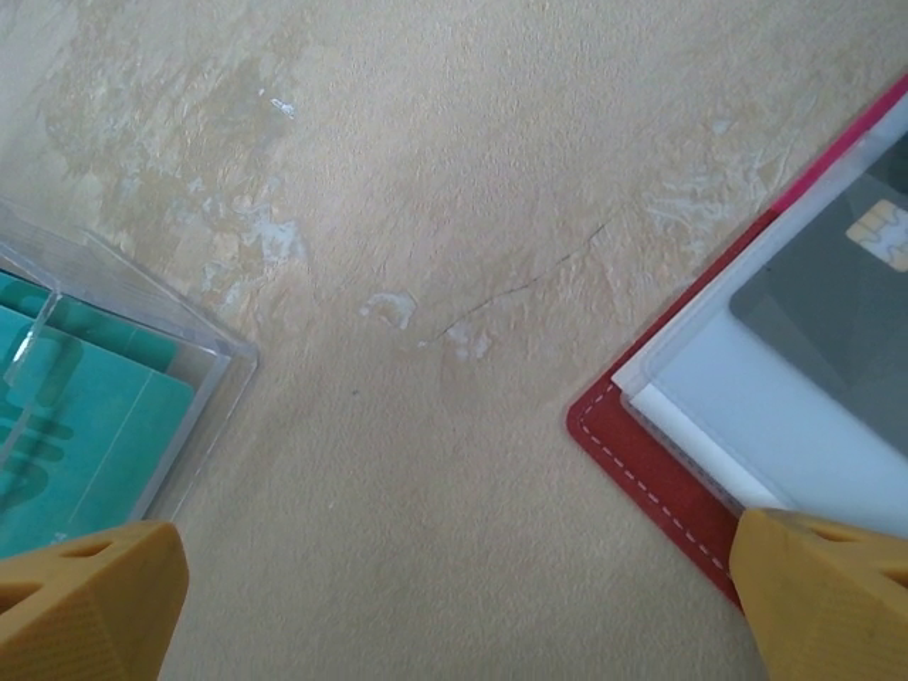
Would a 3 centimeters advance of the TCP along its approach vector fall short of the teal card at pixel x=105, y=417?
yes
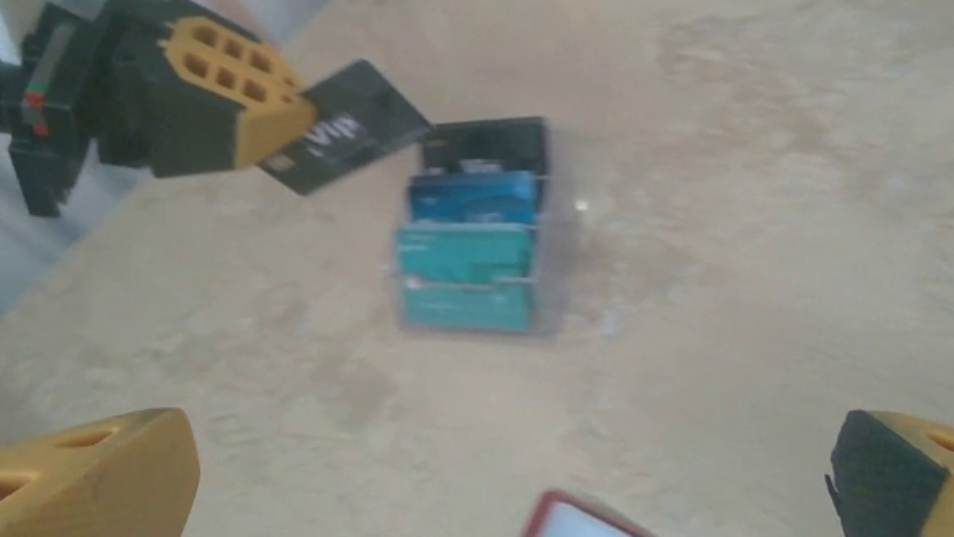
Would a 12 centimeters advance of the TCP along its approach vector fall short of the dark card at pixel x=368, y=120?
yes
